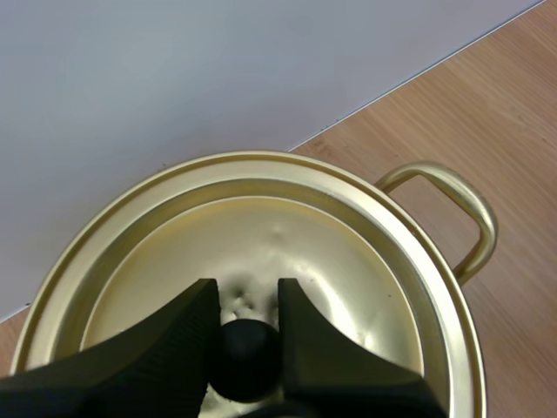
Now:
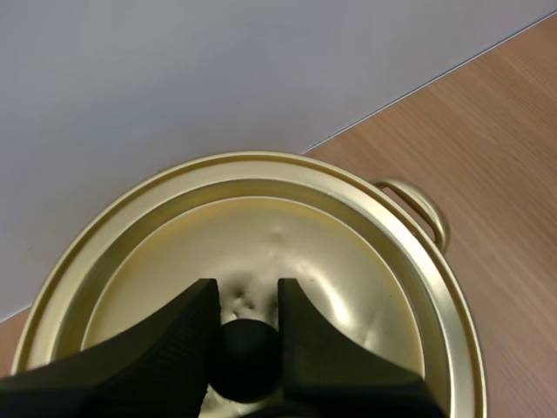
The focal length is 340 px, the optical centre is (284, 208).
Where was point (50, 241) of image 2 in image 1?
[23, 246]
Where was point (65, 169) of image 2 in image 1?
[31, 160]
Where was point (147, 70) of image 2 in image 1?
[126, 32]
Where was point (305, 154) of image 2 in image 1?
[310, 144]
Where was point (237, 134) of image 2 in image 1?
[237, 117]
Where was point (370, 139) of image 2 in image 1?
[383, 122]
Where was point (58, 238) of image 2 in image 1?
[33, 242]
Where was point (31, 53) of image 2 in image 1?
out of view
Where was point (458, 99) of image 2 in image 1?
[477, 76]
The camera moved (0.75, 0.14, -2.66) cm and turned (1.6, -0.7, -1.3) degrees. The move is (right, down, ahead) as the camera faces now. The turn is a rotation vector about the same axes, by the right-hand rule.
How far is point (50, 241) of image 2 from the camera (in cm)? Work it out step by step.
Match in image 1: (23, 246)
Lens distortion: small
Corrected for the turn = (23, 246) rotated by (-1.6, 0.7, 1.3) degrees = (28, 249)
Disparity in x = 28 - 50 = -22 px
Pixels from centre = 28 - 284 = -256 px
Depth = (focal length · move right - pixels from centre · move ahead) / disparity = (340 · 0.75 - (-256) · (-2.66)) / (-22) = (255 - 680.96) / (-22) = -425.96 / (-22) = 19.4 cm
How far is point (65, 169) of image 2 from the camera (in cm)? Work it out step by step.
Match in image 1: (31, 160)
Lens distortion: small
Corrected for the turn = (31, 160) rotated by (-1.6, 0.7, 1.3) degrees = (39, 164)
Disparity in x = 39 - 65 = -26 px
Pixels from centre = 39 - 284 = -245 px
Depth = (focal length · move right - pixels from centre · move ahead) / disparity = (340 · 0.75 - (-245) · (-2.66)) / (-26) = (255 - 651.7) / (-26) = -396.7 / (-26) = 15.3 cm
